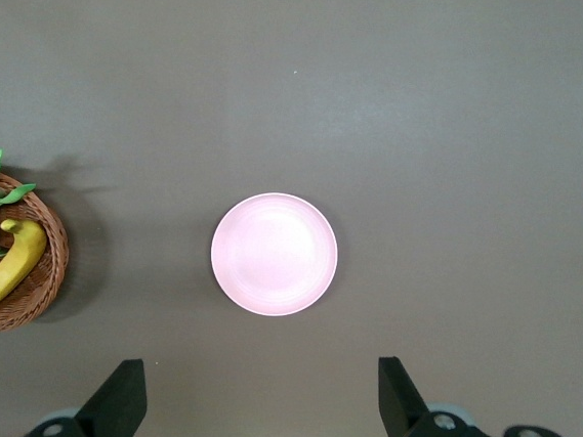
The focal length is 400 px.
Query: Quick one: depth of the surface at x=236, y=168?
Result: Its depth is about 0.62 m.
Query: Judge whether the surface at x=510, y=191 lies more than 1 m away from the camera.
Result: No
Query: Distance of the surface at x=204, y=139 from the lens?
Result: I'd say 0.62 m.
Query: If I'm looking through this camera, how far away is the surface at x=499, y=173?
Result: 0.63 m or so.
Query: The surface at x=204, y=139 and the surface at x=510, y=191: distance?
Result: ~0.49 m
